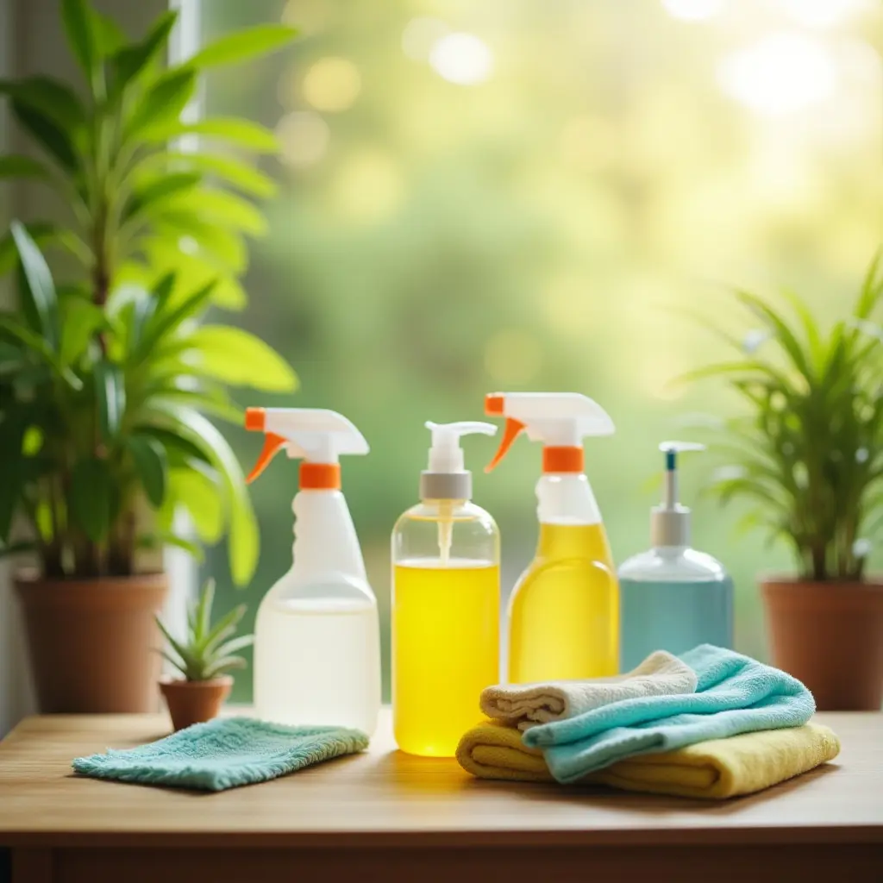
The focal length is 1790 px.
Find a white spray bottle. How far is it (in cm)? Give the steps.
Pixel: (317, 585)
Opposite edges: (309, 408), (322, 723)
Apparent span = sqrt((322 - 309)**2 + (723 - 408)**2) = 315 px
Actual span ~ 24.9 cm
Distance = focal length * actual span / apparent span = 1790 * 24.9 / 315 = 141.5 cm
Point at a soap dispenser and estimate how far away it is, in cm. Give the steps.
Pixel: (442, 602)
Opposite edges: (435, 756), (453, 425)
Apparent span = sqrt((453 - 435)**2 + (756 - 425)**2) = 331 px
Actual span ~ 25.5 cm
Distance = focal length * actual span / apparent span = 1790 * 25.5 / 331 = 137.9 cm
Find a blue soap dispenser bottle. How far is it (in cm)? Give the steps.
Pixel: (672, 583)
Opposite edges: (670, 652), (677, 441)
Apparent span = sqrt((677 - 670)**2 + (652 - 441)**2) = 211 px
Actual span ~ 17.3 cm
Distance = focal length * actual span / apparent span = 1790 * 17.3 / 211 = 146.8 cm
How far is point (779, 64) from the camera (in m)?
1.82
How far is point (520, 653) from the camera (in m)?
1.41
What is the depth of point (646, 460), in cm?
182.6
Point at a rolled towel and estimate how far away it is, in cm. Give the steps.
Pixel: (666, 768)
Opposite edges: (456, 758), (833, 758)
Apparent span = 833 - 456 = 377 px
Actual span ~ 26.5 cm
Distance = focal length * actual span / apparent span = 1790 * 26.5 / 377 = 125.8 cm
